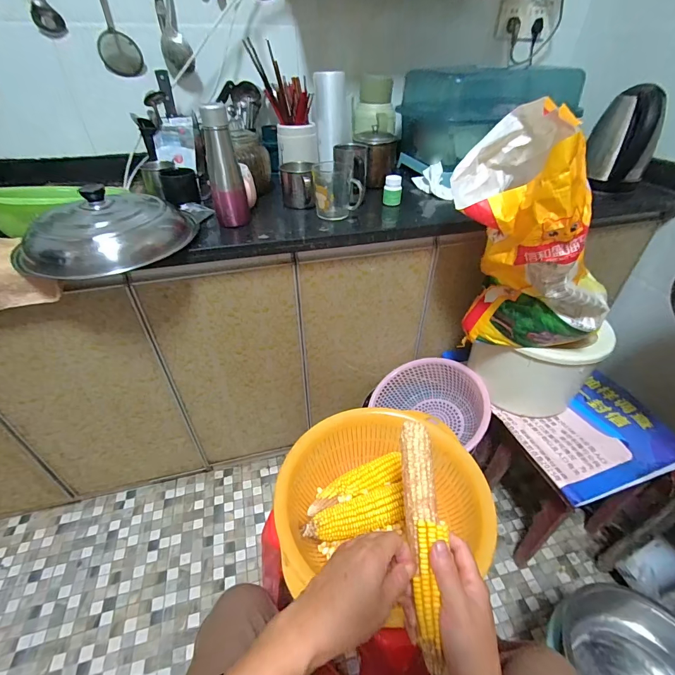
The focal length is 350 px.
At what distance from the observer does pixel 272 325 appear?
0.877 metres

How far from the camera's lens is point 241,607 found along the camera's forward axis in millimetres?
572

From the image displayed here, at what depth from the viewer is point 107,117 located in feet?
3.200

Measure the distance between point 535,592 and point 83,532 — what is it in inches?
49.14

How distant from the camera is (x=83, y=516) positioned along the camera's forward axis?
104.1 centimetres

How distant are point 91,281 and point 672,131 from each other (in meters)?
1.474

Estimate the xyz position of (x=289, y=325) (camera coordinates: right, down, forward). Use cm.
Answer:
(-11.9, -3.1, 88.4)

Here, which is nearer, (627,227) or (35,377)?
(35,377)

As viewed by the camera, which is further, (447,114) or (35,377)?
(447,114)

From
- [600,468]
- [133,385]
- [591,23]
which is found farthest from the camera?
[591,23]

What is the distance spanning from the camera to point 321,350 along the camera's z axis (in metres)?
0.972

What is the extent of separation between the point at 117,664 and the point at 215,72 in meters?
1.471

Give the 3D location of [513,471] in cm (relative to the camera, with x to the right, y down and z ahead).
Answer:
(59.3, 45.0, 119.3)

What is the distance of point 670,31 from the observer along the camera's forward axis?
909mm

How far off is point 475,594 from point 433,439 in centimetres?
29.9

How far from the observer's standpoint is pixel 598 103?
1145 mm

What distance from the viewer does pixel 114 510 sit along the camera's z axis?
1.056m

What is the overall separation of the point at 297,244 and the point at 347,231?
196mm

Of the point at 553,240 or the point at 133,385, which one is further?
the point at 133,385

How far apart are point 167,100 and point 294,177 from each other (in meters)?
0.455

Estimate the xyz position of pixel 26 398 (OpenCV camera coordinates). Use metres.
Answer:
(-0.733, 0.144, 0.833)

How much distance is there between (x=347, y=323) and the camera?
3.104 ft

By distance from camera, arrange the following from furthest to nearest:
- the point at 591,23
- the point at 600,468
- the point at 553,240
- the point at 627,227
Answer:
1. the point at 591,23
2. the point at 627,227
3. the point at 600,468
4. the point at 553,240
